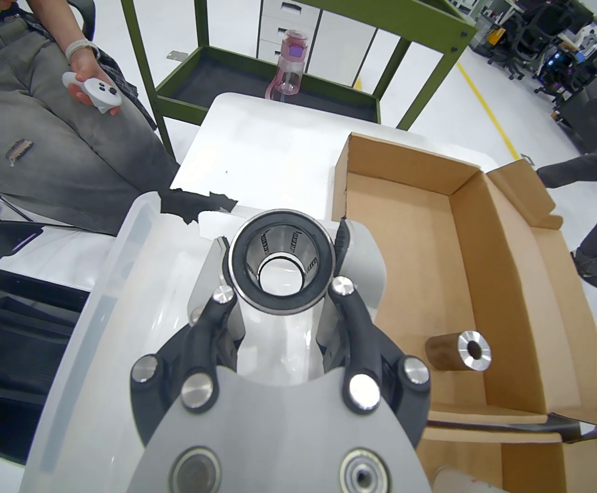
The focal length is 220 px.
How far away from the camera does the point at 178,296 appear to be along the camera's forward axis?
250 mm

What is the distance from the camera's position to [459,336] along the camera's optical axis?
8.64 inches

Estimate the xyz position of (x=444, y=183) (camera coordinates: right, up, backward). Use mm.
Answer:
(254, 91, -358)

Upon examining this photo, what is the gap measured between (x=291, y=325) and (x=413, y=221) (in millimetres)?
245

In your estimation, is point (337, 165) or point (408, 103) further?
point (408, 103)

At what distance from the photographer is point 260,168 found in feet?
1.169

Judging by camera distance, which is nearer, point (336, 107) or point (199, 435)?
point (199, 435)

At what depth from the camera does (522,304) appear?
232 millimetres

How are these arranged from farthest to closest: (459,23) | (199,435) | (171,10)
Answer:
(171,10)
(459,23)
(199,435)

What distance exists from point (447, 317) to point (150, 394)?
33.2 centimetres

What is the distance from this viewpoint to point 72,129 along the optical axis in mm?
456

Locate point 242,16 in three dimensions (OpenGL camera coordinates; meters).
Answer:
(-0.481, 2.202, -2.066)

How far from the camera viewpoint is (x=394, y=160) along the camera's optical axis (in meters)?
0.339

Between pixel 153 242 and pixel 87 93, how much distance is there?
400 mm

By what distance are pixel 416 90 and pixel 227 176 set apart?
7.459ft

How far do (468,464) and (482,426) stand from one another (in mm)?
90

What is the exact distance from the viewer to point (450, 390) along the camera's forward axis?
24.0cm

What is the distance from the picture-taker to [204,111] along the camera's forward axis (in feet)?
1.967

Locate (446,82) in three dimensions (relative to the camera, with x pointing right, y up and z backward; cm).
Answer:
(153.4, 153.9, -205.4)

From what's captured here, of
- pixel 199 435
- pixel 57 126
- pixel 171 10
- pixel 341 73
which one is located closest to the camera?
pixel 199 435

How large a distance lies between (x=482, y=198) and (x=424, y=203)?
7.9 cm

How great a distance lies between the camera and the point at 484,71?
2476 millimetres

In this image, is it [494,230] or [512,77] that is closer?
[494,230]
